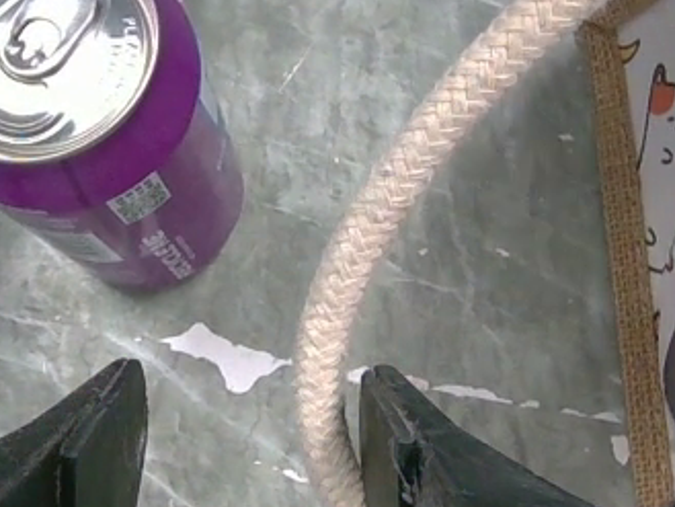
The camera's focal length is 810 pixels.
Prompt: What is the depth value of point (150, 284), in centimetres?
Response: Close to 25.8 cm.

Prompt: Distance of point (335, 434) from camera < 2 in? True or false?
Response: false

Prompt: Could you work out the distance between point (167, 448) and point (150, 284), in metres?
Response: Straight line: 0.054 m.

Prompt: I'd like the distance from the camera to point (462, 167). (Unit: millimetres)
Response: Roughly 281 mm from the viewpoint.

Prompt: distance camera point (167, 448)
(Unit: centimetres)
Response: Maybe 25.9 cm.

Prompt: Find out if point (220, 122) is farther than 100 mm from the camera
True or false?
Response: true

